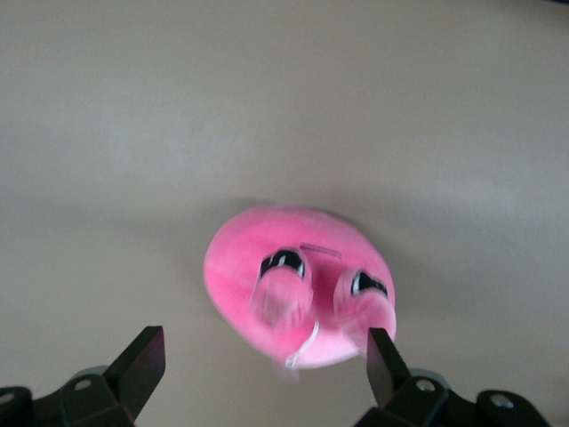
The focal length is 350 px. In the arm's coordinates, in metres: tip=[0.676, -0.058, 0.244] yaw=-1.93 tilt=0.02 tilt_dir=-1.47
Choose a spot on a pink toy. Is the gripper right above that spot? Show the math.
Pink toy: pixel (295, 277)
Going straight down, the gripper lands at: (270, 306)
Error right in the image ≈ 0.017 m
Error up in the image ≈ 0.017 m
Image right, in the arm's axes = (cos(yaw), sin(yaw)) = (cos(-1.93), sin(-1.93)) = (-0.352, -0.936)
Image up, in the arm's axes = (-sin(yaw), cos(yaw)) = (0.936, -0.352)
Move = error right × image right + error up × image up = 0.017 × (-0.352, -0.936) + 0.017 × (0.936, -0.352) = (0.010, -0.022) m
Target = tip + move = (0.676, -0.058) + (0.010, -0.022) = (0.686, -0.080) m
Length of the move = √(0.010² + (-0.022)²) = 0.024 m
Lined up (within 0.02 m)? 0.024 ≥ 0.02, so no
